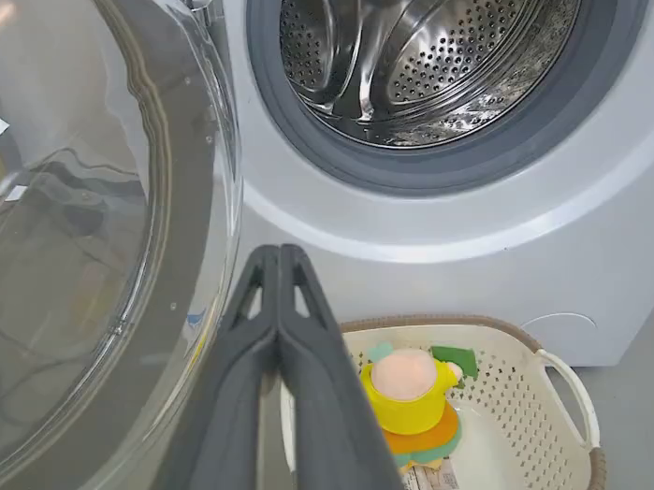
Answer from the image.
> From where this photo was taken, how far away is pixel (453, 35)?
[a] 76 centimeters [b] 47 centimeters
a
> Can you estimate how far pixel (279, 209) is from pixel (382, 392)?
[a] 35 centimeters [b] 24 centimeters [c] 52 centimeters
b
> Which one is closer up, pixel (279, 209) or pixel (239, 34)?
[a] pixel (279, 209) [b] pixel (239, 34)
b
> Estimate the distance from the camera to pixel (455, 310).
[a] 60 centimeters [b] 106 centimeters
a
